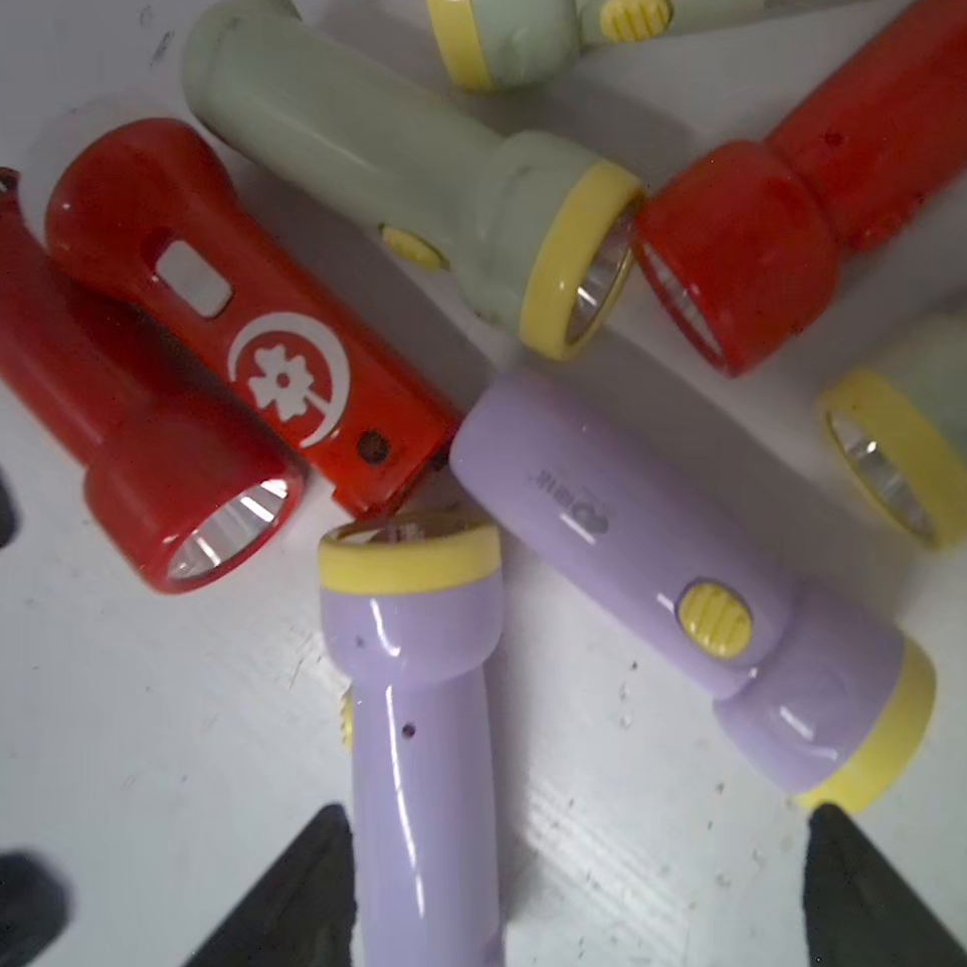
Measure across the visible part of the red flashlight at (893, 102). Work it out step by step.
Real size ≈ 3.3 cm
Endpoints: (853, 55), (955, 176)
Size in the image = √((955 - 853)² + (176 - 55)²) = 158 px
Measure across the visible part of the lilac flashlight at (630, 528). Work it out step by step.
Real size ≈ 11.8 cm
Endpoints: (480, 399), (905, 765)
Size in the image = √((905 - 480)² + (765 - 399)²) = 561 px
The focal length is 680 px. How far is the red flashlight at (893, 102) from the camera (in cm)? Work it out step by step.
Distance = focal length × real size / size in the image = 680 × 3.3 / 158 = 14.2 cm
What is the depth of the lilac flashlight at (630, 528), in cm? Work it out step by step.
Distance = focal length × real size / size in the image = 680 × 11.8 / 561 = 14.3 cm
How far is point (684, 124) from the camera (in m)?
0.18
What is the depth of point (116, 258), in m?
0.17
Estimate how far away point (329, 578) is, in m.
0.16
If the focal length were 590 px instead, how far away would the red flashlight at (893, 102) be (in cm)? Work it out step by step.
Distance = focal length × real size / size in the image = 590 × 3.3 / 158 = 12.3 cm
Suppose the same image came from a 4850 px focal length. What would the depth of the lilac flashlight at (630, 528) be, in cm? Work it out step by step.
Distance = focal length × real size / size in the image = 4850 × 11.8 / 561 = 102.0 cm
